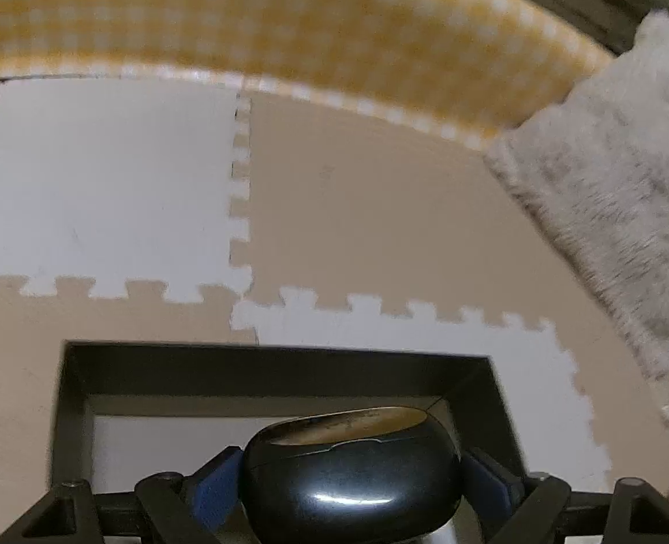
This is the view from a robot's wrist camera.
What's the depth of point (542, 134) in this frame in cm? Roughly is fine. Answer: I'd say 47 centimetres.
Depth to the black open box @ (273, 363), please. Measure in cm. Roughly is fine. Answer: 18 centimetres from the camera.
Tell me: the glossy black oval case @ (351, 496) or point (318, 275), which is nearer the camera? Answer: Going with the glossy black oval case @ (351, 496).
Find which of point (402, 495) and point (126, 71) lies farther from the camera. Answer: Point (126, 71) is the more distant one.
